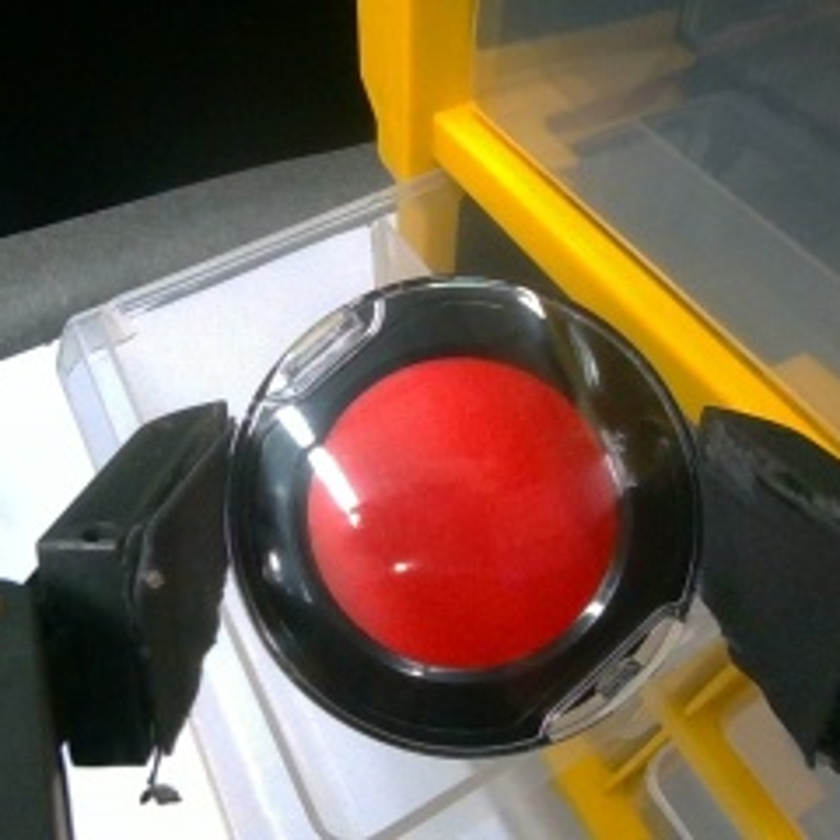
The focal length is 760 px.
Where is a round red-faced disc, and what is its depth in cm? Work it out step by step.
Pixel: (463, 484)
Endpoints: (309, 512), (617, 512)
Span in the image = 617 − 309 = 308 px
Physical span ≈ 3.4 cm
Depth = focal length × physical span ÷ span in the image = 760 × 3.4 ÷ 308 = 8.4 cm
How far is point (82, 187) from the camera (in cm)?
120.2
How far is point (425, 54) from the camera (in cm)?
15.7
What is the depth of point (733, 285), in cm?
12.1
